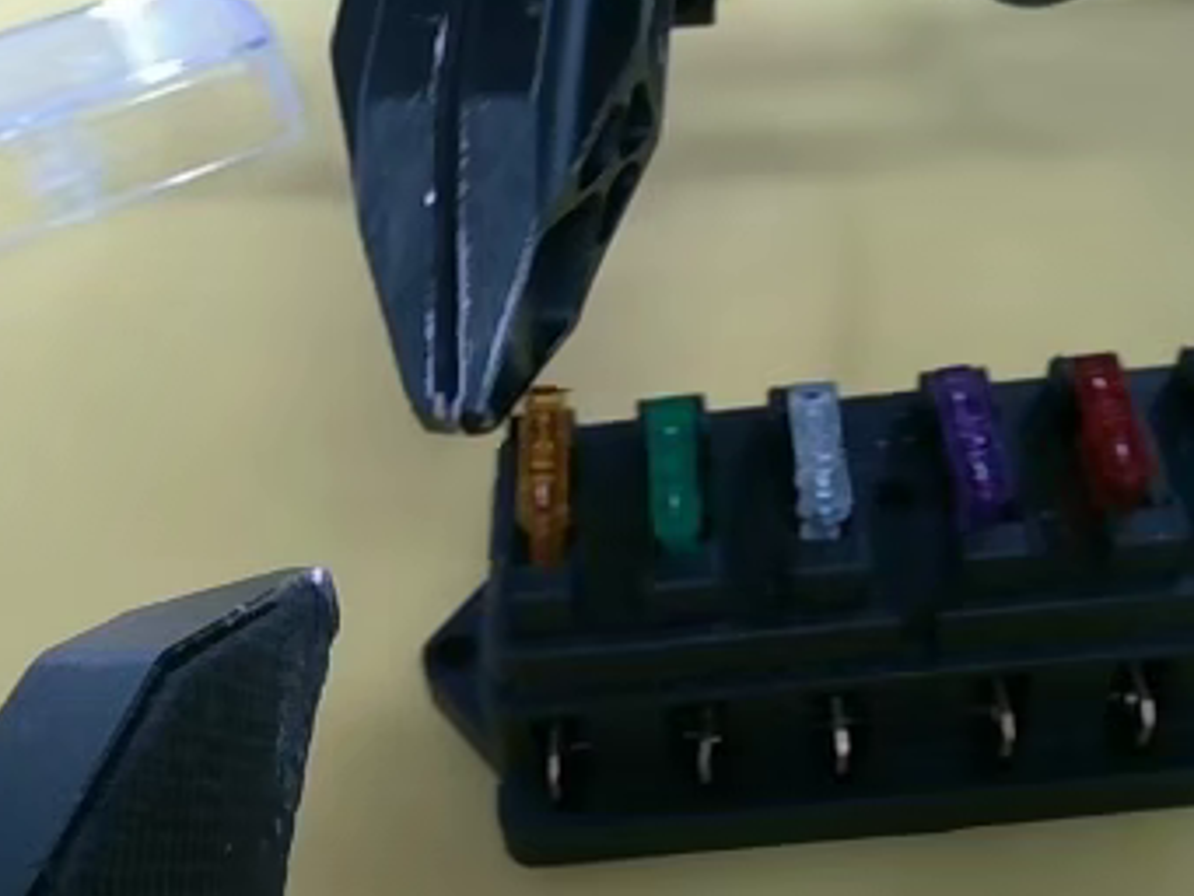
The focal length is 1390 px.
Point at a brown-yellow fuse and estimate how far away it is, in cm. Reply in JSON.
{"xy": [547, 470], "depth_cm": 15.2}
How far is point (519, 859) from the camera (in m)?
0.158
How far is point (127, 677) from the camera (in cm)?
7.4
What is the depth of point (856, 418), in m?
0.163
